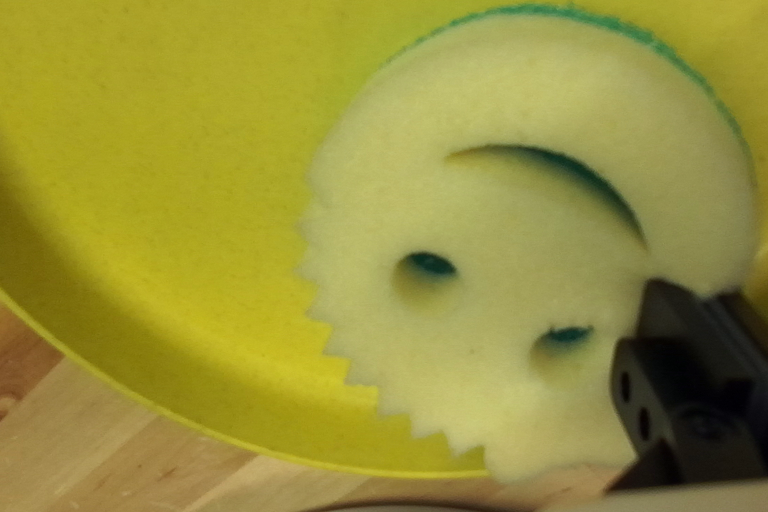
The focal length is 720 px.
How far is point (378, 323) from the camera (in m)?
0.16
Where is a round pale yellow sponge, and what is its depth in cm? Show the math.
Location: (511, 226)
Edge pixels: (406, 414), (637, 39)
Size in the image = sqrt((637 - 406)^2 + (414 - 39)^2) = 440 px
True size ≈ 9.4 cm
Depth = focal length * true size / size in the image = 720 * 9.4 / 440 = 15.4 cm
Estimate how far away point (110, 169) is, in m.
0.19
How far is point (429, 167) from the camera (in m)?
0.14
